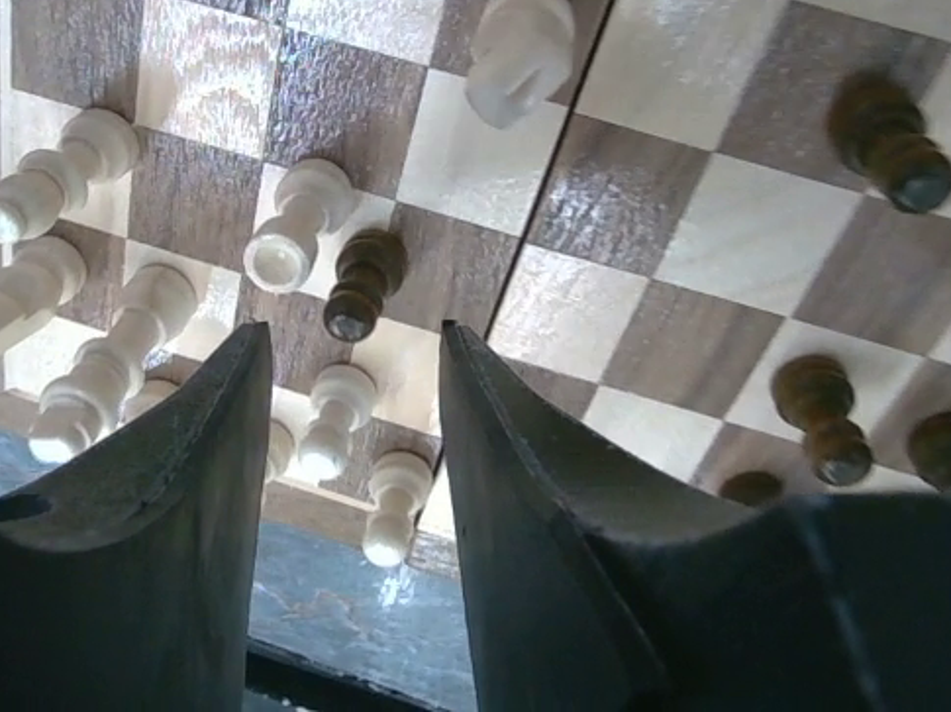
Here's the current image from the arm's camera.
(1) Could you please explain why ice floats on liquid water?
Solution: Ice floats because it is less dense than liquid water.
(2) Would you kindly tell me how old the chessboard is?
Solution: I'm sorry, but I can't tell the chessboard's age from the photo.
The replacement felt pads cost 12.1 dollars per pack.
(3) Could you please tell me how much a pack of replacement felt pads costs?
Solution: 12.1 dollars per pack
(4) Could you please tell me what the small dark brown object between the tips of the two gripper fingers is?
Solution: It is a dark wooden chess piece that looks like a pawn.
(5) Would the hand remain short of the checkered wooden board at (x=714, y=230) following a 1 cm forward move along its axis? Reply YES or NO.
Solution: YES
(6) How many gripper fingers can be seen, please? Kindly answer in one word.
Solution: Two
